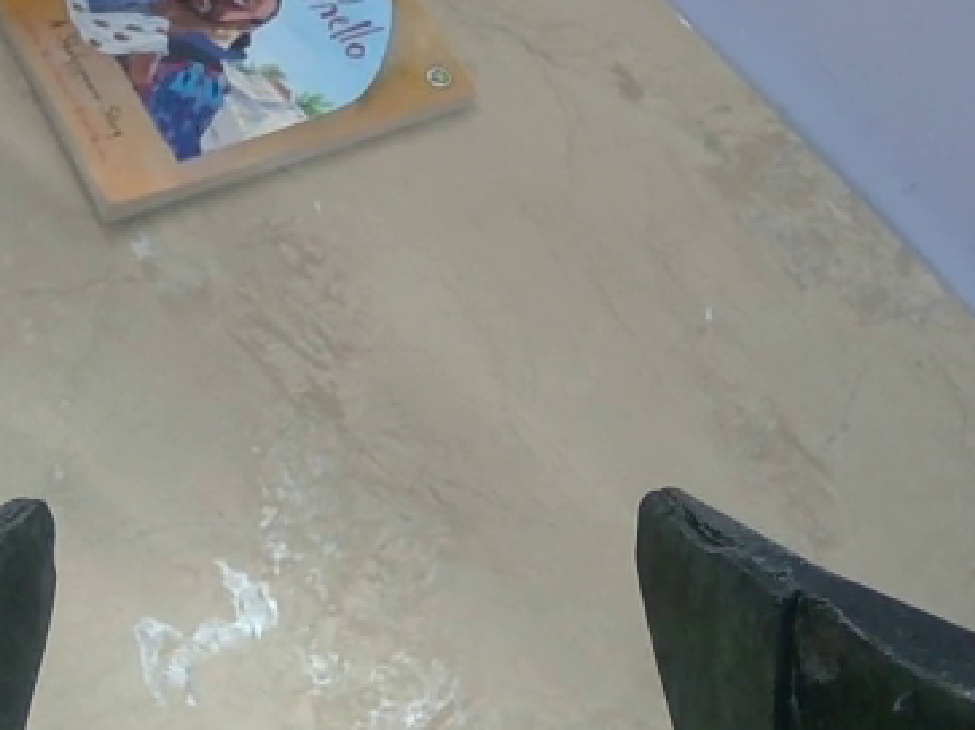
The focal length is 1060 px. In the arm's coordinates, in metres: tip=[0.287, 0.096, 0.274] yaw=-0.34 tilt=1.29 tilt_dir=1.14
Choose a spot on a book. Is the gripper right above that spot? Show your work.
Book: at (202, 60)
Where the gripper would land: (116, 696)
Gap right in the picture ≈ 0.016 m
Gap up in the picture ≈ 0.278 m
Picture right, in the arm's axes = (cos(yaw), sin(yaw)) = (cos(-0.34), sin(-0.34)) = (0.943, -0.333)
Picture up, in the arm's axes = (-sin(yaw), cos(yaw)) = (0.333, 0.943)
Move = gap right · picture right + gap up · picture up = 0.016 · (0.943, -0.333) + 0.278 · (0.333, 0.943) = (0.108, 0.257) m
New position = tip + move = (0.287, 0.096) + (0.108, 0.257) = (0.395, 0.353) m
Distance to move = √(0.108² + 0.257²) = 0.279 m
Lined up (within 0.02 m)? 0.279 ≥ 0.02, so no
